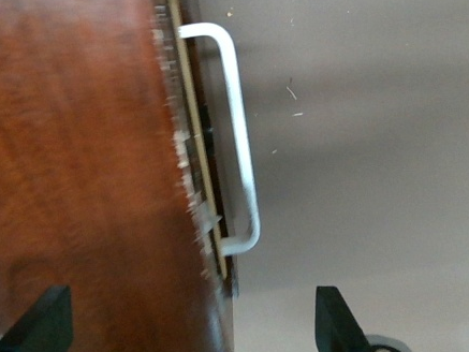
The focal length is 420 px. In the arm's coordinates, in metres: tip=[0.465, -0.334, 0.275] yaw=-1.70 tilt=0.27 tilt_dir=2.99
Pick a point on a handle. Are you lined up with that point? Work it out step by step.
Handle: at (237, 135)
Where the gripper would land: (203, 190)
Offset right in the image ≈ 0.022 m
Offset up in the image ≈ 0.016 m
Image right, in the arm's axes = (cos(yaw), sin(yaw)) = (cos(-1.70), sin(-1.70)) = (-0.129, -0.992)
Image up, in the arm's axes = (-sin(yaw), cos(yaw)) = (0.992, -0.129)
Move = offset right × image right + offset up × image up = 0.022 × (-0.129, -0.992) + 0.016 × (0.992, -0.129) = (0.013, -0.024) m
Target = tip + move = (0.465, -0.334) + (0.013, -0.024) = (0.478, -0.358) m
Distance to move = √(0.013² + (-0.024)²) = 0.027 m
Lined up (within 0.02 m)? 0.027 ≥ 0.02, so no
